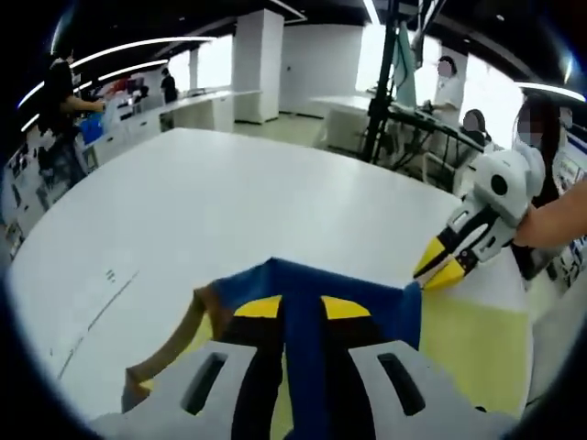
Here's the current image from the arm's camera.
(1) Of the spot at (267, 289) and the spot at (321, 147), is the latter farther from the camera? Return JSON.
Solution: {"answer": true}
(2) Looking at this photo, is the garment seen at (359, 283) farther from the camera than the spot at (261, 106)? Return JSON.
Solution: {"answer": false}
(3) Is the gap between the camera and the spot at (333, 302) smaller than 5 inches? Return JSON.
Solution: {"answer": true}
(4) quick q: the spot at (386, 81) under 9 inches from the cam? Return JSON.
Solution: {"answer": false}
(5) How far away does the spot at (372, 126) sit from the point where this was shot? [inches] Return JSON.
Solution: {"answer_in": 21.1}
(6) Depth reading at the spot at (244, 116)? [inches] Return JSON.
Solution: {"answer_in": 136.2}
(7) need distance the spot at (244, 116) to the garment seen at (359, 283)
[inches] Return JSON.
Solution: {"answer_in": 160.6}
